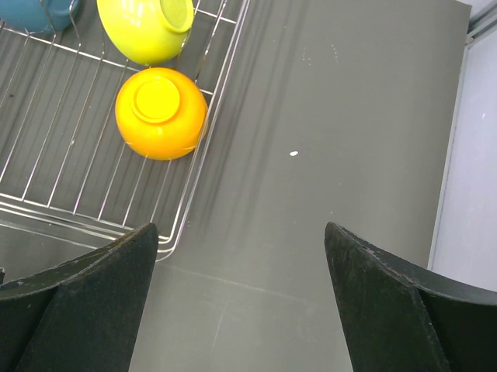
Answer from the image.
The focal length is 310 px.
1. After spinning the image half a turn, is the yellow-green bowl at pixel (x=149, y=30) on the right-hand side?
yes
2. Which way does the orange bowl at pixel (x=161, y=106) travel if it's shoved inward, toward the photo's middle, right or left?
right
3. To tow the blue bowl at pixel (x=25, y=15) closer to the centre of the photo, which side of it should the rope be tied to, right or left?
right
